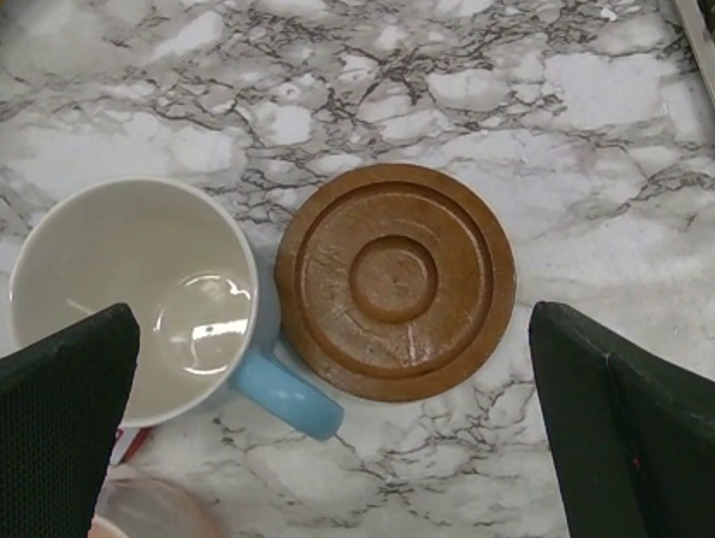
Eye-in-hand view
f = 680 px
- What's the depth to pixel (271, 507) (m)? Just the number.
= 0.303
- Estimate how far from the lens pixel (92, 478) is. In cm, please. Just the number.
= 12.6
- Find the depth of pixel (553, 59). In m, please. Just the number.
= 0.332
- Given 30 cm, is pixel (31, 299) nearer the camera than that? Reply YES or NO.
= YES
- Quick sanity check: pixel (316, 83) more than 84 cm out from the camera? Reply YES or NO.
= NO
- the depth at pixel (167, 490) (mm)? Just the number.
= 284
